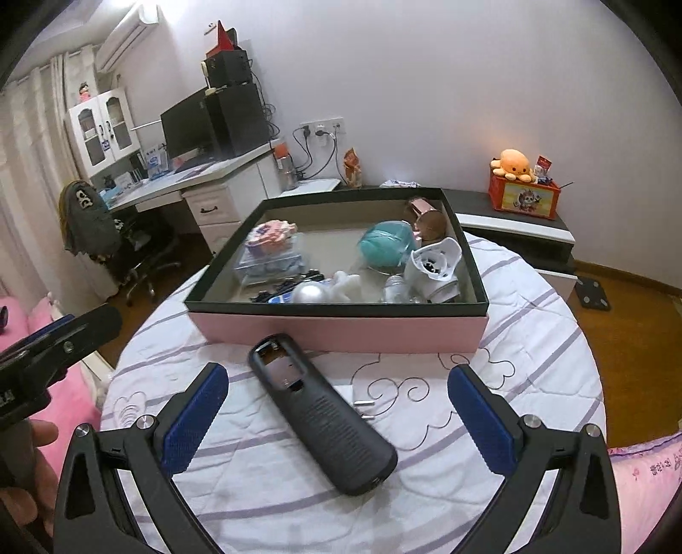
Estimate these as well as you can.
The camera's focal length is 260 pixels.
Query: what is distance of the box at (341, 330) to the camera
Use meters.
Result: 0.214 m
Query: Is it point (478, 422) or point (434, 127) that's farther from the camera?
Result: point (434, 127)
Query: Estimate depth: the black remote at (319, 415). Use meters.
Result: 0.162 m
Query: What distance separates point (342, 516) from the camera (meters)?
Result: 0.129 m
Query: What distance is point (280, 362) from the camera at (meters)?
Result: 0.201 m
Query: Between the black remote at (319, 415) and point (241, 173), how far is it (meters)?
Result: 1.175 m
Query: How much further from the camera does point (134, 242) appear to be than point (241, 173) (meters)?
Result: 0.323 m
